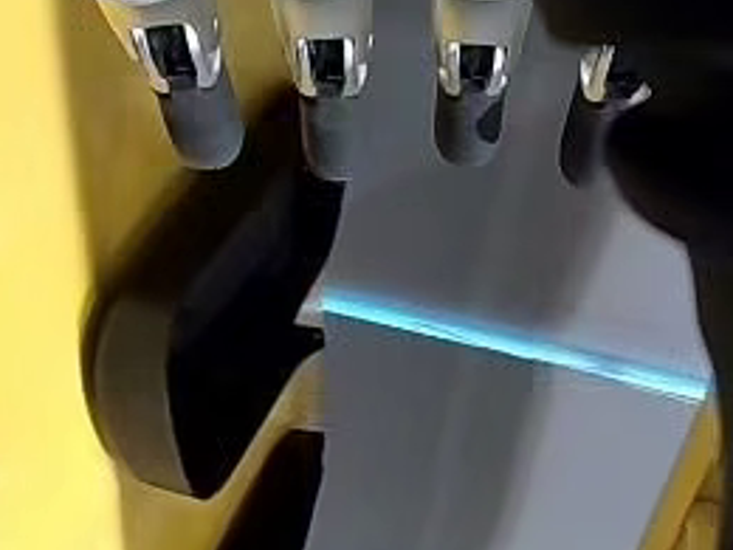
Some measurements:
The spot at pixel 15,385 lies at roughly 327mm from the camera.
The estimated distance from the spot at pixel 122,511 to the spot at pixel 38,23 is 254mm.
Looking through the camera, the spot at pixel 153,463 is about 398mm away.
From where the picture was taken, the spot at pixel 38,23 is about 301mm away.
The camera is separated from the spot at pixel 311,452 by 752mm.
Of the spot at pixel 15,246 and the spot at pixel 122,511, the camera is closer to the spot at pixel 15,246.
